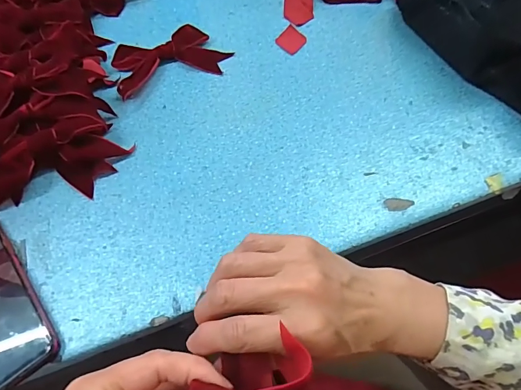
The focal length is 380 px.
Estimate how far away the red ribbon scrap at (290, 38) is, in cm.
47.0
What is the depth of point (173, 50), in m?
0.447
